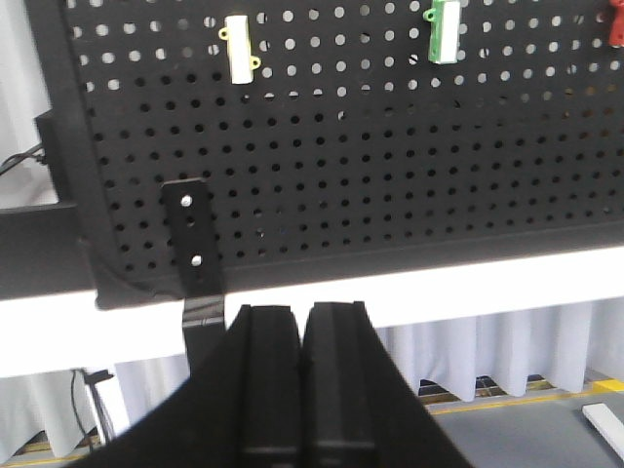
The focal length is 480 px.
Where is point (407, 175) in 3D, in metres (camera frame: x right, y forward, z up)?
(0.078, 0.352, 0.027)

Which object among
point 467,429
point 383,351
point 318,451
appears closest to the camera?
point 318,451

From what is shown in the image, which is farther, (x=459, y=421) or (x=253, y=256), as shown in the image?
(x=459, y=421)

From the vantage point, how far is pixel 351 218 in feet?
1.167

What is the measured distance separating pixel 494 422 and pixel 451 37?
50.67 inches

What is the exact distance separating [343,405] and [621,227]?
400mm

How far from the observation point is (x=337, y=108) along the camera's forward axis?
32.2 cm

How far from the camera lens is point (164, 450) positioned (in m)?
0.063

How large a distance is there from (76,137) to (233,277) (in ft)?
0.475

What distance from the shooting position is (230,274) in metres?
0.362

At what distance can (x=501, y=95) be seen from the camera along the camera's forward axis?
33.2cm

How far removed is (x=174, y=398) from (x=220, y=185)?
266 millimetres

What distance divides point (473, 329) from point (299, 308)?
0.776m

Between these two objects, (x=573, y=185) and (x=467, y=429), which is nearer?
(x=573, y=185)

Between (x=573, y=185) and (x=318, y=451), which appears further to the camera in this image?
(x=573, y=185)

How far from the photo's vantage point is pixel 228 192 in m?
0.337

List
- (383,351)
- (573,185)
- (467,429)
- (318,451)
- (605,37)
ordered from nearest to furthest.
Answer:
(318,451), (383,351), (605,37), (573,185), (467,429)

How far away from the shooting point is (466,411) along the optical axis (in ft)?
4.418

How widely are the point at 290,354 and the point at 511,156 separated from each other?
30.9 cm

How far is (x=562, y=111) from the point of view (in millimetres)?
342

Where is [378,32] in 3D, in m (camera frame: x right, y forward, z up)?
(0.049, 0.307, 0.114)

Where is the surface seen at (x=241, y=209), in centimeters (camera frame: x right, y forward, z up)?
(-4.3, 34.3, 0.2)

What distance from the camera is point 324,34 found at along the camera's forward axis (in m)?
0.304
